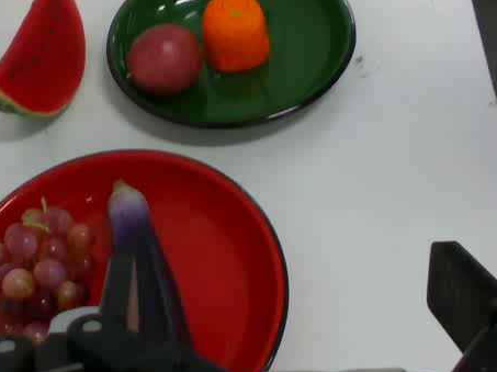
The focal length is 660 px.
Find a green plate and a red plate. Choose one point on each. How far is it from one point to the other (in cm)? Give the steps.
Green plate: pixel (307, 11), depth ~ 63.3 cm
Red plate: pixel (219, 241), depth ~ 50.3 cm
Offset across the image ~ 22.9 cm
Depth offset = 63.3 - 50.3 = 13.0 cm
Total distance = sqrt(offset across the image**2 + depth offset**2) = sqrt(22.9**2 + 13.0**2) = 26.3 cm
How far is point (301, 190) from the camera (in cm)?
53.1
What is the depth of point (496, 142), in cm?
53.6
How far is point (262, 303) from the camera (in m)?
0.461
